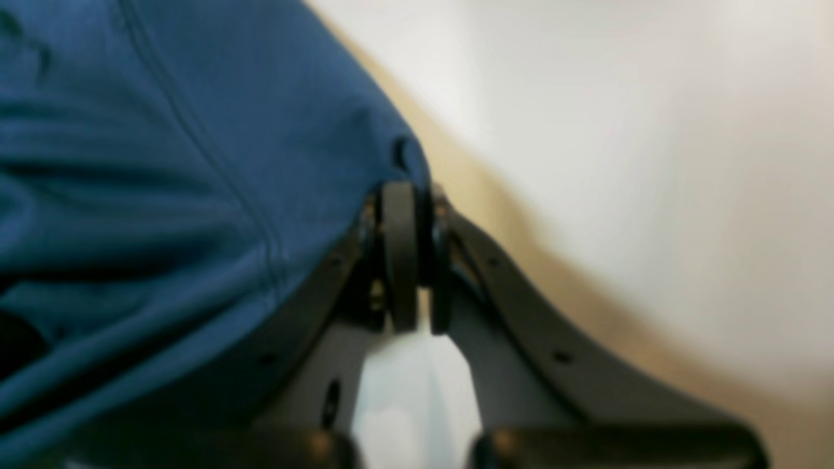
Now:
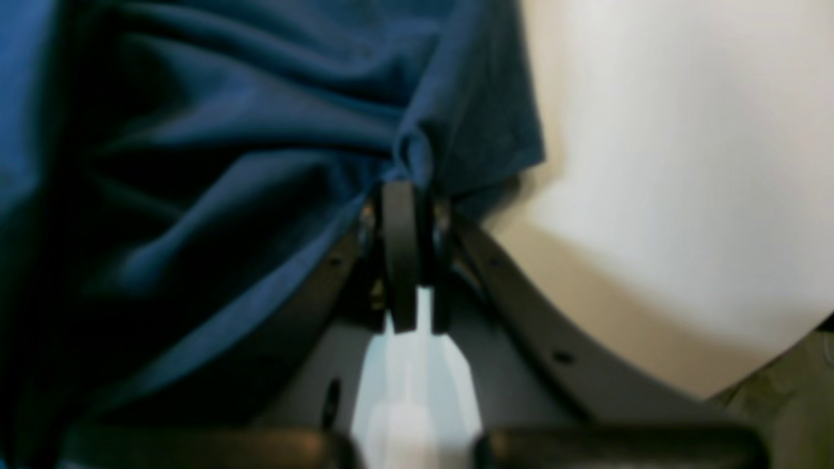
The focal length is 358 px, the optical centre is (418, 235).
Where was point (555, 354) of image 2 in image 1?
on the gripper
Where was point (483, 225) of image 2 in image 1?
hidden
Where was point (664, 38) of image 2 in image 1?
[795, 188]
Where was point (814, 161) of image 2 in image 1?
out of view
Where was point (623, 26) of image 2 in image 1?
[755, 172]
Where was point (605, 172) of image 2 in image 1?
[724, 320]
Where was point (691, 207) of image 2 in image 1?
[807, 368]
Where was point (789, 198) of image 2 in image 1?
out of view
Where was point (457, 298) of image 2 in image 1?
on the gripper
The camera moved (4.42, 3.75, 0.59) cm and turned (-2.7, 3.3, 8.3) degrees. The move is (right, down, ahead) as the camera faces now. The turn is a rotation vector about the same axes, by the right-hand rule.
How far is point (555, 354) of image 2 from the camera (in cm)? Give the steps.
Same point in image 1: it moves with the camera, so can't triangulate
Depth ≈ 5.9 cm
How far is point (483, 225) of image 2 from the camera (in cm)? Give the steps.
Same point in image 1: hidden, so can't triangulate
Depth ≈ 14.3 cm
